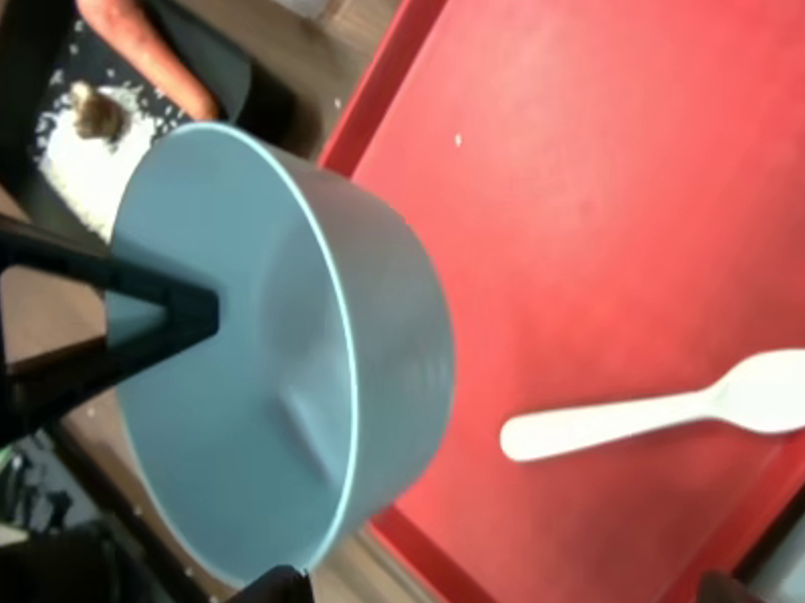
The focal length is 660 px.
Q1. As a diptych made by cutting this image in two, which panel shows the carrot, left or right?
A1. left

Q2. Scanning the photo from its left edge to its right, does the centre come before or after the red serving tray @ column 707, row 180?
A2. before

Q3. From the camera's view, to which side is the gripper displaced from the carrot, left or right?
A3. right

